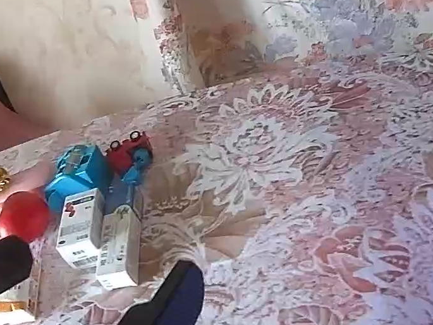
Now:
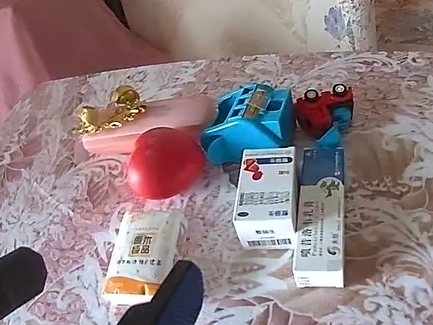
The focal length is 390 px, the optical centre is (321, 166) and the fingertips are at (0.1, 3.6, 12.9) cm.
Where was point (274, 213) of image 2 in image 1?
[80, 237]
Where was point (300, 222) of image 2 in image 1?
[101, 241]
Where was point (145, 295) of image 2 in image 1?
[14, 310]
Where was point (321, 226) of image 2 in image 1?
[113, 242]
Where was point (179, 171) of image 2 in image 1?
[31, 221]
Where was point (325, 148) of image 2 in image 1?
[122, 184]
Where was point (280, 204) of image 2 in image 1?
[84, 230]
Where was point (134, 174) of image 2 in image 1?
[3, 231]
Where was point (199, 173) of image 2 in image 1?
[49, 221]
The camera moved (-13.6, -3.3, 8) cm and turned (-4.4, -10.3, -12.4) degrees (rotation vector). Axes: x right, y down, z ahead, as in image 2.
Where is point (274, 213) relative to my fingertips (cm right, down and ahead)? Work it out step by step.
Same point in image 1: (80, 237)
Lens distortion: too large to triangulate
Estimated depth ~ 25.6 cm
Right of the camera = (x - centre x) * depth / focal length = (274 - 321) * 25.6 / 390 = -3.1 cm
Down from the camera = (y - centre y) * depth / focal length = (213 - 166) * 25.6 / 390 = 3.1 cm
From the fingertips = (right, down, depth) - fingertips = (-3.1, 3.1, 25.6) - (0.1, 3.6, 12.9) = (-3.2, -0.5, 12.7) cm
Is that point where the fingertips would close? no
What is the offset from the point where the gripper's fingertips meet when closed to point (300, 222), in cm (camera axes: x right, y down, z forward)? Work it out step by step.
Same point in image 1: (101, 241)
Lens distortion: too large to triangulate
Estimated depth ~ 26.8 cm
Right of the camera = (x - centre x) * depth / focal length = (300 - 321) * 26.8 / 390 = -1.4 cm
Down from the camera = (y - centre y) * depth / focal length = (222 - 166) * 26.8 / 390 = 3.8 cm
From the fingertips = (right, down, depth) - fingertips = (-1.4, 3.8, 26.8) - (0.1, 3.6, 12.9) = (-1.5, 0.2, 13.9) cm
Is that point where the fingertips would close? no
